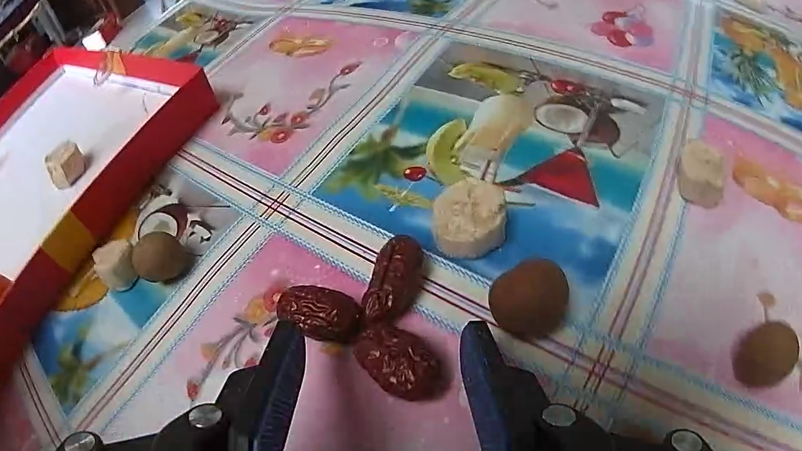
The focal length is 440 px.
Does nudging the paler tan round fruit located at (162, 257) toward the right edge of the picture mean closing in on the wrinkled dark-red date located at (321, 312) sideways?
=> Yes
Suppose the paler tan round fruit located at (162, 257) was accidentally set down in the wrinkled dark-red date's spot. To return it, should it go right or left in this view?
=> Left
